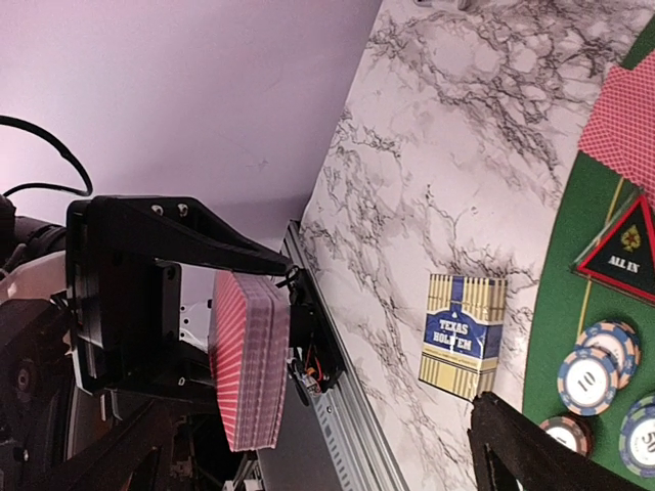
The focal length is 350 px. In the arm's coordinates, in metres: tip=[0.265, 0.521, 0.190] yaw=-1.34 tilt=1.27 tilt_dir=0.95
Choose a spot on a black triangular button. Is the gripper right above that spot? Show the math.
Black triangular button: pixel (619, 258)
Where the gripper would land: (571, 370)
Error right in the picture ≈ 0.038 m
Error up in the picture ≈ 0.057 m
Picture right, in the arm's axes = (cos(yaw), sin(yaw)) = (cos(-1.34), sin(-1.34)) = (0.229, -0.973)
Picture up, in the arm's axes = (-sin(yaw), cos(yaw)) = (0.973, 0.229)
Move = error right * picture right + error up * picture up = 0.038 * (0.229, -0.973) + 0.057 * (0.973, 0.229) = (0.064, -0.024) m
Target = tip + move = (0.265, 0.521) + (0.064, -0.024) = (0.329, 0.497) m
Distance to move = sqrt(0.064^2 + (-0.024)^2) = 0.068 m
Lined up (within 0.02 m)? 0.068 >= 0.02, so no
